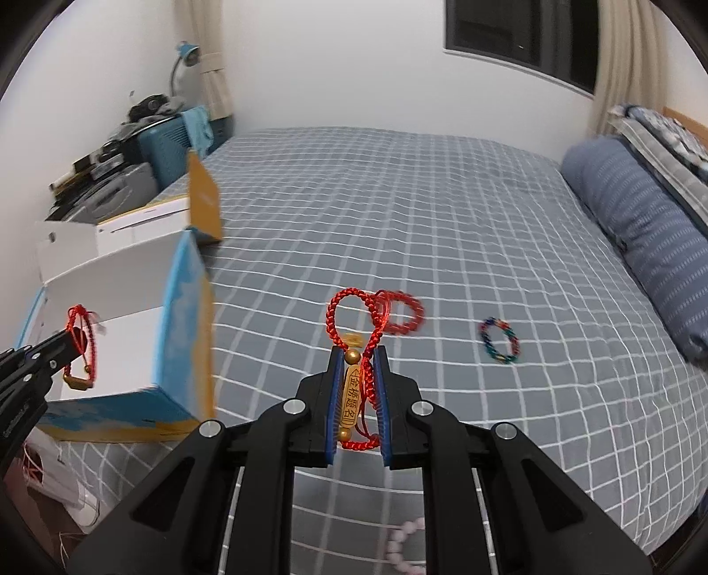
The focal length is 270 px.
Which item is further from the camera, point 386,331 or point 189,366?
point 386,331

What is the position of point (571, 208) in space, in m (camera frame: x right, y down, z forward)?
(0.685, -0.262, 0.668)

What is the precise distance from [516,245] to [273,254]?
0.49 meters

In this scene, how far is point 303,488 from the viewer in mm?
196

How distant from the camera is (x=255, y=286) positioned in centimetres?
38.7

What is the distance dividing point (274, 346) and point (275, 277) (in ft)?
0.43

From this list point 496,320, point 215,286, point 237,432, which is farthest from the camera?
point 215,286

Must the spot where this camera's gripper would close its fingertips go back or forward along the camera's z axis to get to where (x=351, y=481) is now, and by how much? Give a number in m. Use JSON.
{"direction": "forward", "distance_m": 0.075}

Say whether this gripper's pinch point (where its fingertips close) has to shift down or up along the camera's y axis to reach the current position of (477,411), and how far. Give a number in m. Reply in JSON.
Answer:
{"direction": "down", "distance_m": 0.093}

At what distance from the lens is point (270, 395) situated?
0.26 m

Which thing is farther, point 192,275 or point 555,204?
point 555,204

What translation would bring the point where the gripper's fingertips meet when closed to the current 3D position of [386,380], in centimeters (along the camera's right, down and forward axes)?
(0.8, -0.3, -3.5)

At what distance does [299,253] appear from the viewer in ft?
1.50

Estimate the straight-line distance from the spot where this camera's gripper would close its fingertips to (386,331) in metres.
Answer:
0.21

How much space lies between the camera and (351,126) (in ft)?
3.32

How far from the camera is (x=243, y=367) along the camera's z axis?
285 mm

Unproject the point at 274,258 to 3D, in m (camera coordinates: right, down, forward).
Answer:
(-0.147, -0.050, 0.446)

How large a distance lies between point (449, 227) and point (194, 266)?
0.48 m

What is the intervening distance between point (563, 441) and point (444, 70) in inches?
46.10

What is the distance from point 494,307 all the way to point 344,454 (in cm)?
28.2

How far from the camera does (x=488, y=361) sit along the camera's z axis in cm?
29.4

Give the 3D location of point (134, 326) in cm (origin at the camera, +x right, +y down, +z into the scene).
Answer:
(-35.6, 6.0, 31.6)

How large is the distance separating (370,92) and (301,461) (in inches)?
46.71

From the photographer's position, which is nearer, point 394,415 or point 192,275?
point 394,415

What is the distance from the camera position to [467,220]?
0.57 meters

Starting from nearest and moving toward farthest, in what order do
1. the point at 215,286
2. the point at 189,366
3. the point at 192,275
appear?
the point at 189,366, the point at 192,275, the point at 215,286

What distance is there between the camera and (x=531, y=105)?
2.499 feet
